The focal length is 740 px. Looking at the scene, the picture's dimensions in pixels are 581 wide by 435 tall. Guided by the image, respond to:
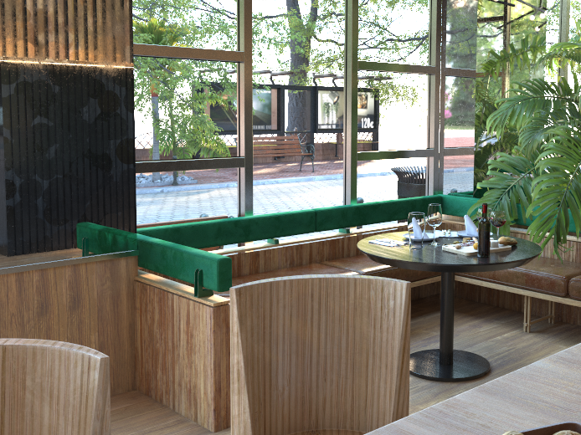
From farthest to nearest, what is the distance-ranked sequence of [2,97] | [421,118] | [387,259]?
[421,118], [387,259], [2,97]

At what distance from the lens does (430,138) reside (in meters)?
6.25

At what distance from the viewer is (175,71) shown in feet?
15.5

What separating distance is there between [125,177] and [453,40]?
3.19 m

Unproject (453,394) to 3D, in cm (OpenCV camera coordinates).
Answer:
(90, 97, 406)

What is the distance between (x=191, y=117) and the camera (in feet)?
15.9

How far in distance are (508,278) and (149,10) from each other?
9.71 ft

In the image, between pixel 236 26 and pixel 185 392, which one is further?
pixel 236 26

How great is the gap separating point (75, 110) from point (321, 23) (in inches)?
84.6

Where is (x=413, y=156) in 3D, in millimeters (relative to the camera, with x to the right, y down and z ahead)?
(1020, -509, 6078)

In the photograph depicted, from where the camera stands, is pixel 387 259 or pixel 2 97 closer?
pixel 2 97

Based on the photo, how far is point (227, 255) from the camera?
4.89 meters

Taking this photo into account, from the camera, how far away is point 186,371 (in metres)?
3.87

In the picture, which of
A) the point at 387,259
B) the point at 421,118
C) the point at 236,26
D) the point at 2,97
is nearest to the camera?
the point at 2,97

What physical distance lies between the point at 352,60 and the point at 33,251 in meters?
2.73

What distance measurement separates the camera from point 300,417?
1986 millimetres

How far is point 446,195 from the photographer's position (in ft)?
20.1

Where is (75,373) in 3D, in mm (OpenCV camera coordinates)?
(-382, 280, 1427)

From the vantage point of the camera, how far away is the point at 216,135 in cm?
496

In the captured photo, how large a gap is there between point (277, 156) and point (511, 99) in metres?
1.97

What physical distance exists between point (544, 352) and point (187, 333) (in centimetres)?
232

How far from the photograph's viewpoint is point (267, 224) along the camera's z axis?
5045 mm

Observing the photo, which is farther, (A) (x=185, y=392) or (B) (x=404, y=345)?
(A) (x=185, y=392)
